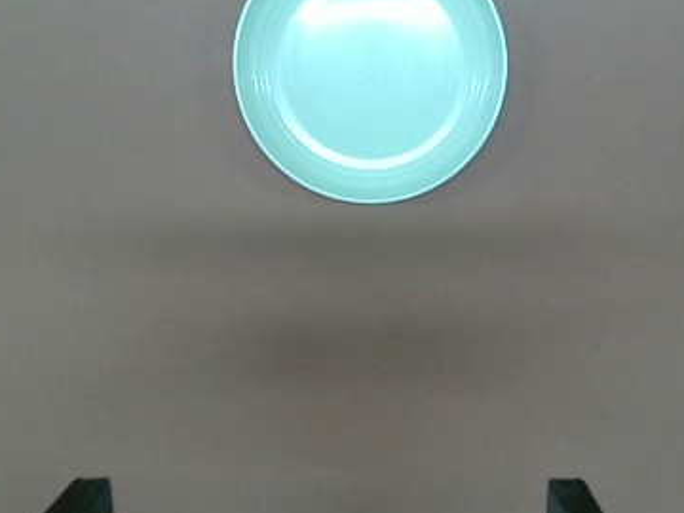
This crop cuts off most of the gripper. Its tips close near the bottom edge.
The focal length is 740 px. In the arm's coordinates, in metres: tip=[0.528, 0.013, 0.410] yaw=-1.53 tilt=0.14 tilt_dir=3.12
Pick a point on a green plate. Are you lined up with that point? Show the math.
Green plate: pixel (369, 46)
Going straight down, the gripper lands at: (369, 177)
Offset right in the picture: about 0.002 m
Offset up in the picture: about 0.096 m
Picture right, in the arm's axes = (cos(yaw), sin(yaw)) = (cos(-1.53), sin(-1.53)) = (0.041, -0.999)
Picture up, in the arm's axes = (-sin(yaw), cos(yaw)) = (0.999, 0.041)
Move = offset right * picture right + offset up * picture up = 0.002 * (0.041, -0.999) + 0.096 * (0.999, 0.041) = (0.096, 0.002) m
Goal = tip + move = (0.528, 0.013) + (0.096, 0.002) = (0.624, 0.015) m
Length of the move = sqrt(0.096^2 + 0.002^2) = 0.096 m
Lined up (within 0.02 m)? 0.096 >= 0.02, so no
